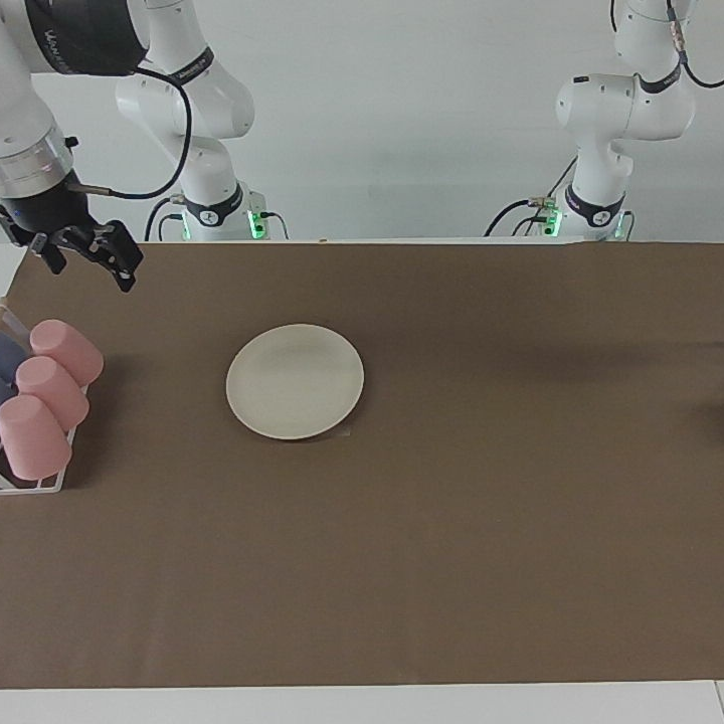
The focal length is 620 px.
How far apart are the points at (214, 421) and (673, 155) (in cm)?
157.7
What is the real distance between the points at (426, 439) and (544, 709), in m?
0.405
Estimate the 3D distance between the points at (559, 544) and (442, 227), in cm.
135.7
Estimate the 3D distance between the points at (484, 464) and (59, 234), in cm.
65.2
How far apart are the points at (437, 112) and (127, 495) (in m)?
1.283
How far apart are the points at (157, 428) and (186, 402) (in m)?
0.061
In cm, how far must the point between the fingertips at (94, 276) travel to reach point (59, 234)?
8.7
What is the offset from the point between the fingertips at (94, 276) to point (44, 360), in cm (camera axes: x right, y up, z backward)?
-13.9, -10.1, -13.7
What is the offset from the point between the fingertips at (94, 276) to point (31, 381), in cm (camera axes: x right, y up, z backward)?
-14.5, -13.0, -11.5
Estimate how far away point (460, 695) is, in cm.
77.6
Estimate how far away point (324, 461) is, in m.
0.965
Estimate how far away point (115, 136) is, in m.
1.726
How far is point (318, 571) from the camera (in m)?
0.865
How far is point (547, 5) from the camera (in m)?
1.487
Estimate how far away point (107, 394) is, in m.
1.027
